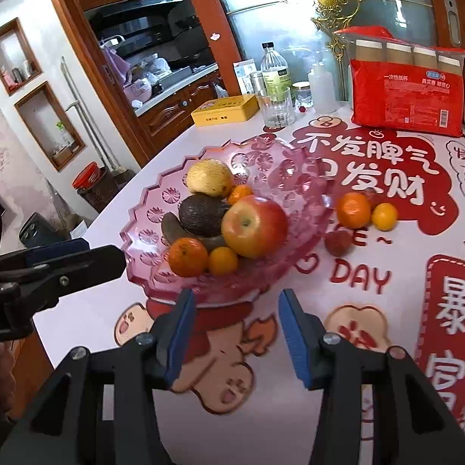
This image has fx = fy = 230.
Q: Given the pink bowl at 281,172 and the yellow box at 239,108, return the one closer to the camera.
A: The pink bowl at 281,172 and the yellow box at 239,108 differ in depth, and the closer of them is the pink bowl.
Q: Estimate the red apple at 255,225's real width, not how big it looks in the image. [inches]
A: The red apple at 255,225 is approximately 2.6 inches in width.
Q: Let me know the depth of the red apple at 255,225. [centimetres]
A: In this image, the depth of the red apple at 255,225 is roughly 22.8 centimetres.
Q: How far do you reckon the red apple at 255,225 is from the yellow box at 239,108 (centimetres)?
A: The 3D distance between the red apple at 255,225 and the yellow box at 239,108 comes to 46.2 centimetres.
